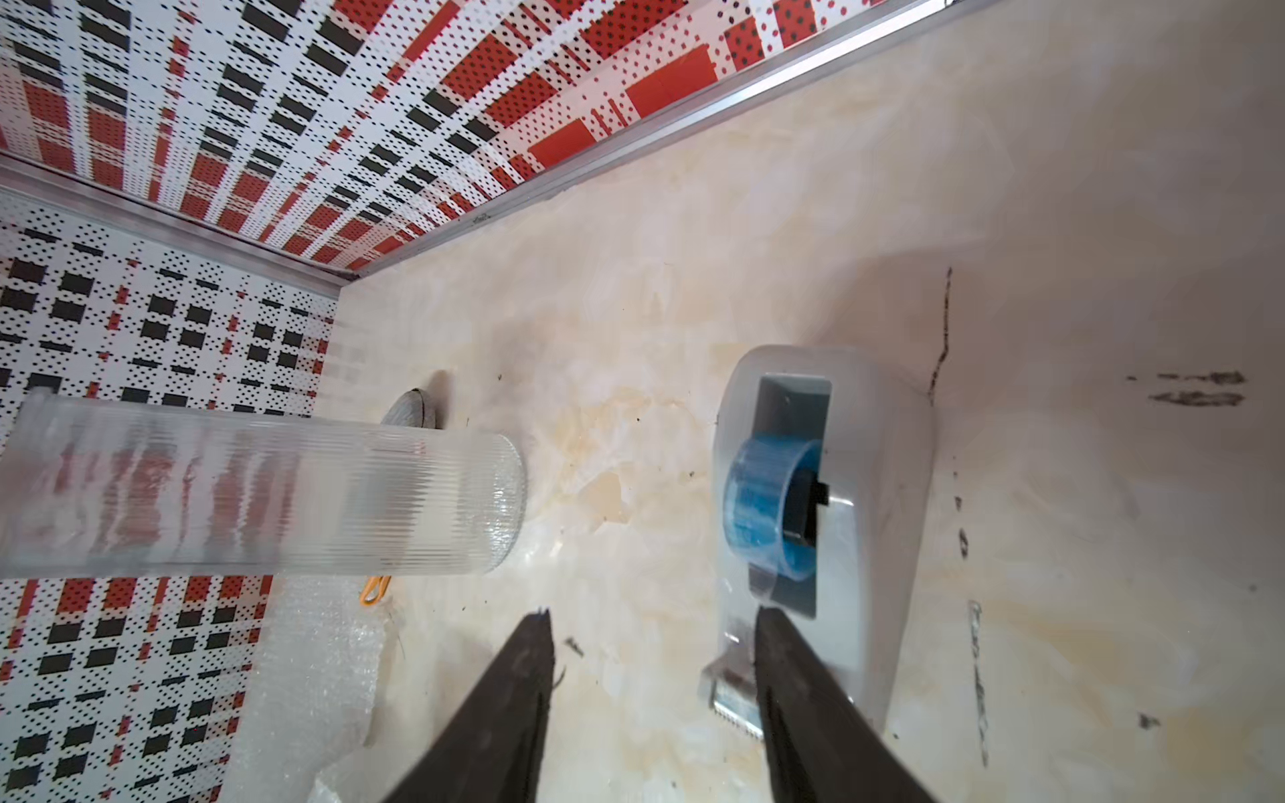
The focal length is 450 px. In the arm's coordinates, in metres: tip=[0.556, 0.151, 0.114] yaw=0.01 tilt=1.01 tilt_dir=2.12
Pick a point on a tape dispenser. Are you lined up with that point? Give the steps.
Tape dispenser: at (875, 486)
Where the gripper would land if it went straight down: (813, 619)
Offset right in the picture ≈ 0.037 m
Offset up in the picture ≈ 0.037 m
Picture right, in the arm's axes = (cos(yaw), sin(yaw)) = (cos(0.01), sin(0.01)) = (1.000, 0.010)
Picture up, in the arm's axes = (-sin(yaw), cos(yaw)) = (-0.010, 1.000)
Move = offset right × picture right + offset up × picture up = 0.037 × (1.000, 0.010) + 0.037 × (-0.010, 1.000) = (0.037, 0.037) m
Goal = tip + move = (0.556, 0.151) + (0.037, 0.037) = (0.593, 0.188) m
Length of the move = √(0.037² + 0.037²) = 0.052 m
Lined up (within 0.02 m)? 0.052 ≥ 0.02, so no
